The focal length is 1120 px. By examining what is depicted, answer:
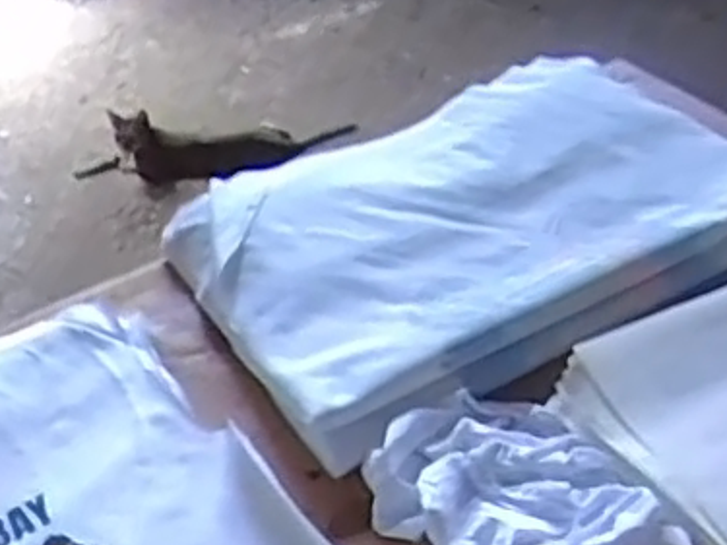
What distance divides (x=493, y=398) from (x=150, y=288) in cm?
36.7

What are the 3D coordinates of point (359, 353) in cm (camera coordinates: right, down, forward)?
(-0.3, 6.7, 91.8)

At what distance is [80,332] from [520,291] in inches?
15.74

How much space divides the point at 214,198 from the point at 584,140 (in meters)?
0.373

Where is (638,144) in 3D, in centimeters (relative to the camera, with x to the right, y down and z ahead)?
(28.3, -13.1, 114.9)

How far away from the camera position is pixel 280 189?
110.1 centimetres

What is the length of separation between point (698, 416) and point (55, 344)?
564mm

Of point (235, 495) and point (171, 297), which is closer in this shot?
point (235, 495)

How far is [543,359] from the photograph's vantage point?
3.082 feet

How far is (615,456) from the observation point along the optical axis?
2.787 ft

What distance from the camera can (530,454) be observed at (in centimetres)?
85.5

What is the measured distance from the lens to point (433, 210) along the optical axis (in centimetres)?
106.2

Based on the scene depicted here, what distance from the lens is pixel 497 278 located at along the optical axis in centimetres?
99.4

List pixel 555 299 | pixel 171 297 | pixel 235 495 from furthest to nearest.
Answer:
1. pixel 171 297
2. pixel 555 299
3. pixel 235 495

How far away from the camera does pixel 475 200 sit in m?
1.069

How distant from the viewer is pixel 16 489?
893 millimetres

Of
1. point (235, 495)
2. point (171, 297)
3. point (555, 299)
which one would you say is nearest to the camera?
point (235, 495)

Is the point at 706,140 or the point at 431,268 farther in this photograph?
the point at 706,140

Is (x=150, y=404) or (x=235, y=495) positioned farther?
(x=150, y=404)

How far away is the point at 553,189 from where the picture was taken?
1.084m

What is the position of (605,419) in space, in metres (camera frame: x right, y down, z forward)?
(0.188, 0.114, 0.866)

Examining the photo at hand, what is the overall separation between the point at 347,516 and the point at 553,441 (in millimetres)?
171

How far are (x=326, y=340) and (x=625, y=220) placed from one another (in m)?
0.303
